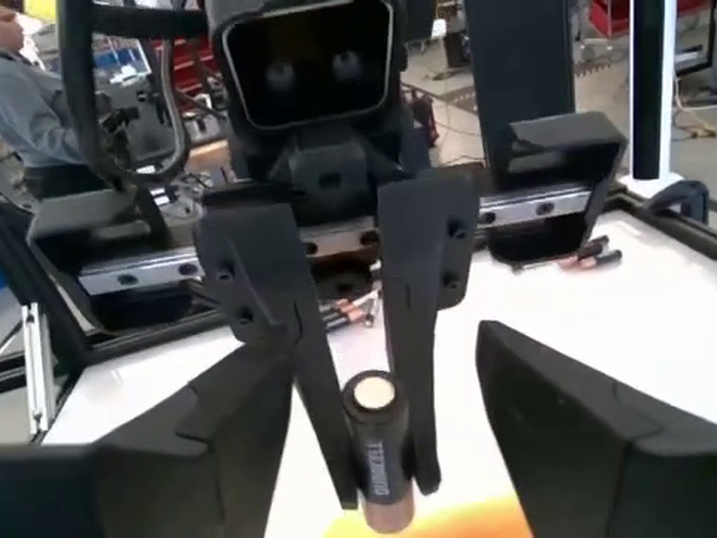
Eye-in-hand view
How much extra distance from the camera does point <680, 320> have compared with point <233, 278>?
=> about 287 mm
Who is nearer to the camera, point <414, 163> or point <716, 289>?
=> point <414, 163>
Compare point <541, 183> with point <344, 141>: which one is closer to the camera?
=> point <344, 141>
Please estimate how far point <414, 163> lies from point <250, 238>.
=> about 59 mm
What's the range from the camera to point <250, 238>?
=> about 134 mm
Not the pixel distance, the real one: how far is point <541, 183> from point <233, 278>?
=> about 108 mm
